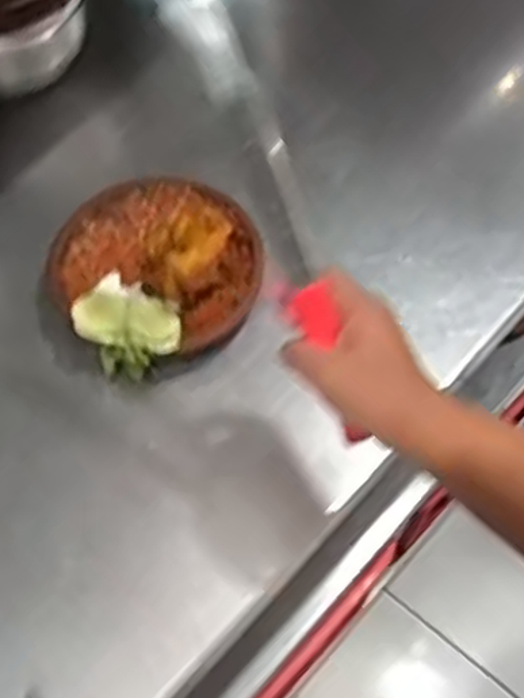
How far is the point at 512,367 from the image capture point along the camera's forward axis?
1.066m

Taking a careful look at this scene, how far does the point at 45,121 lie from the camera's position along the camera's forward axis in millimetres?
867

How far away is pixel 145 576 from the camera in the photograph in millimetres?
605

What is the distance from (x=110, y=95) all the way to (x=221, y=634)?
528 millimetres

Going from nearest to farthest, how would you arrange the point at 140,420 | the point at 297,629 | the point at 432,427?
the point at 432,427 → the point at 140,420 → the point at 297,629

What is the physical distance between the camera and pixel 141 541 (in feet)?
2.032

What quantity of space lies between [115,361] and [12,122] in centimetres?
32.0

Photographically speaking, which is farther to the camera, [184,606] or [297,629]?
[297,629]

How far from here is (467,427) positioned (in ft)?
1.582

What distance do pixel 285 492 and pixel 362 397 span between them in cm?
18.0

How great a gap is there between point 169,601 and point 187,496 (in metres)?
0.076

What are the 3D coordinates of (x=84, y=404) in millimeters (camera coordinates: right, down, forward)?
(-135, 44, 674)

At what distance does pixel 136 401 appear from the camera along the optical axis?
26.73 inches

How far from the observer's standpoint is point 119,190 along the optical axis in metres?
0.741

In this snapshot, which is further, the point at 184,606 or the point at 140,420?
the point at 140,420

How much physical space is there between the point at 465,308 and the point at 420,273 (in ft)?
0.155

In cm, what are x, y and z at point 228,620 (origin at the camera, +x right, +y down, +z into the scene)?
(-2.3, 18.4, 58.5)

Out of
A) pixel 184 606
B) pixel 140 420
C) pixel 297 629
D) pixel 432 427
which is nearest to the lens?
pixel 432 427

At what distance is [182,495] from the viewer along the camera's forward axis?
0.630m

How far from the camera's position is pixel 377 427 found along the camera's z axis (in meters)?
0.501

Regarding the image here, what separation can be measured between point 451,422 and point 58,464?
0.307m

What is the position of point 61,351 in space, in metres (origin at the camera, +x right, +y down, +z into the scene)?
(-0.159, 0.004, 0.704)
